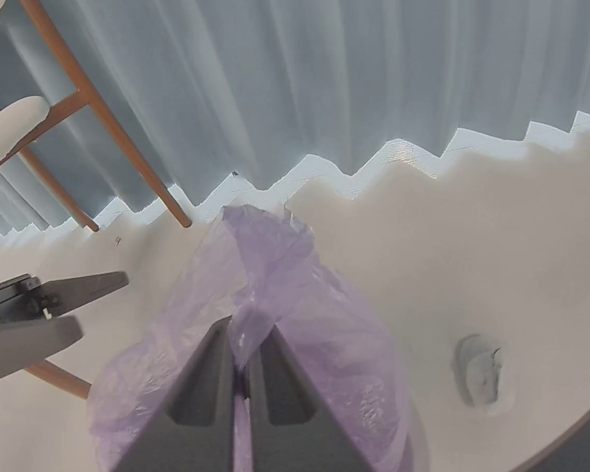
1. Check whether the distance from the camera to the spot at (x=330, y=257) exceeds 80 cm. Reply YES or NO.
NO
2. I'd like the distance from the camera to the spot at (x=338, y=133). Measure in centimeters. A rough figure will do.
That's 53 cm.
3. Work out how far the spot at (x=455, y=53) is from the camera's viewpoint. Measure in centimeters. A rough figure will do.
39 cm, roughly.
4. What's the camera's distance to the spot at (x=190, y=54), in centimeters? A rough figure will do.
40 cm from the camera.
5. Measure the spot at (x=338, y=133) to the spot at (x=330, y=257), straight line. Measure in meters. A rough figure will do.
Straight line: 0.25 m.
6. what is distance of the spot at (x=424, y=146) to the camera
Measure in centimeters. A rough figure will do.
Looks like 59 cm.
